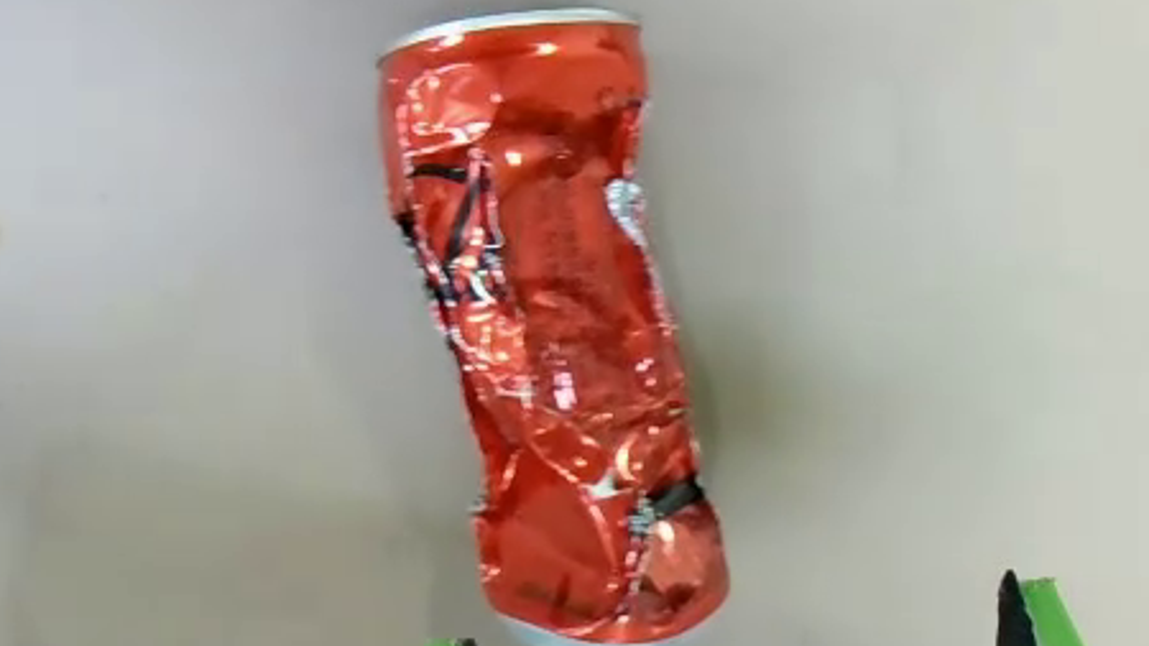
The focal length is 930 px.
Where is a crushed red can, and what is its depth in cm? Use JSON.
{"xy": [511, 111], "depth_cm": 14.5}
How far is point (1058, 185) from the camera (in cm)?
21.5
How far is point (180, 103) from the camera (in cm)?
17.5
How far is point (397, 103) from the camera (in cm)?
14.6
